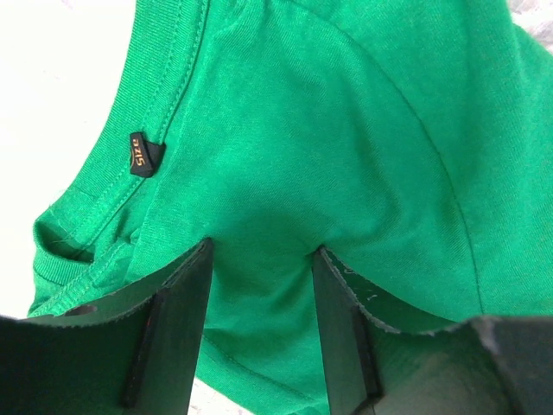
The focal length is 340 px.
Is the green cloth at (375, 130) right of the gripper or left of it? right
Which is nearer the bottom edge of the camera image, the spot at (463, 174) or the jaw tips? the jaw tips
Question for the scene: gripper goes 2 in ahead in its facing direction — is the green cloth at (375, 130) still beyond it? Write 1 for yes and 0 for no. 0
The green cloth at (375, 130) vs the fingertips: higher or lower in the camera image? higher
